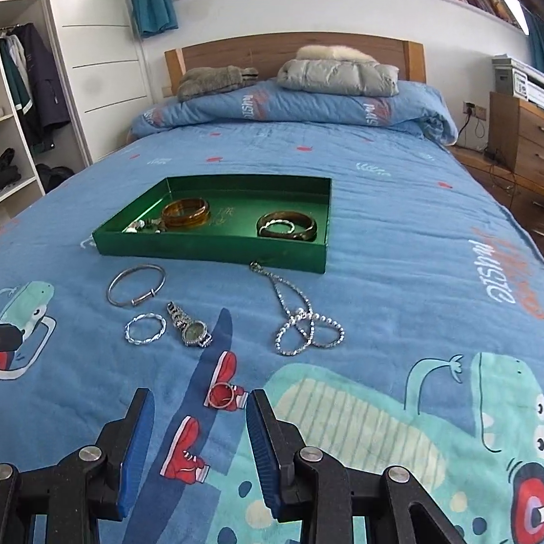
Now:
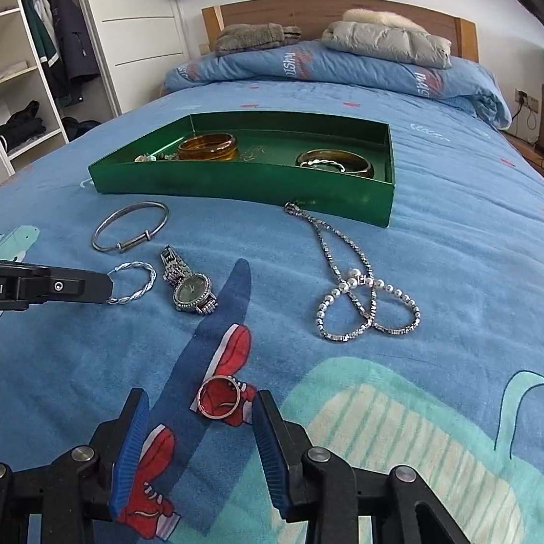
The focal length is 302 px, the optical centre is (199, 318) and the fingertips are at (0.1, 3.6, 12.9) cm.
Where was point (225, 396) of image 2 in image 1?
[225, 394]
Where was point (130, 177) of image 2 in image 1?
[128, 243]
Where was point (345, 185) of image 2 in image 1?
[292, 248]
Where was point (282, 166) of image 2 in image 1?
[247, 237]
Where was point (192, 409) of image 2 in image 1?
[205, 405]
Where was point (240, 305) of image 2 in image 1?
[226, 339]
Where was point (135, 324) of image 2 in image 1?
[158, 357]
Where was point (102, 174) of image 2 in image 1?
[104, 240]
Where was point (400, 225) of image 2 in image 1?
[334, 270]
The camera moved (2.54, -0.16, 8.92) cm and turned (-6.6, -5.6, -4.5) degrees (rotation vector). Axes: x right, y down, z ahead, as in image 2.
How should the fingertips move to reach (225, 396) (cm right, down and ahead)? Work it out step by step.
Match in image 1: (225, 394)
Lens distortion: small
Without the rotation = (225, 394) rotated by (6.6, 5.6, 4.5) degrees = (249, 362)
Parallax in y = 362 - 396 = -34 px
Pixels from centre = 362 - 318 = 44 px
Depth = (focal length * move down - pixels from centre * move ahead) / parallax = (302 * (-0.16) - 44 * 8.92) / (-34) = (-48.32 - 392.48) / (-34) = -440.8 / (-34) = 13.0 cm
Right of the camera = (x - centre x) * depth / focal length = (225 - 199) * 13.0 / 302 = 1.1 cm
Down from the camera = (y - centre y) * depth / focal length = (396 - 318) * 13.0 / 302 = 3.4 cm
Offset = (right, down, depth) - fingertips = (1.1, 3.4, 13.0) - (0.1, 3.6, 12.9) = (1.0, -0.2, 0.1) cm
Between the fingers? yes
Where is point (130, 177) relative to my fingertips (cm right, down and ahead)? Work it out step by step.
Match in image 1: (128, 243)
Lens distortion: too large to triangulate
Depth ≈ 27.1 cm
Right of the camera ≈ -6.9 cm
Down from the camera ≈ -14.1 cm
Offset = (right, down, depth) - fingertips = (-6.9, -14.1, 27.1) - (0.1, 3.6, 12.9) = (-7.0, -17.7, 14.2) cm
Between the fingers? no
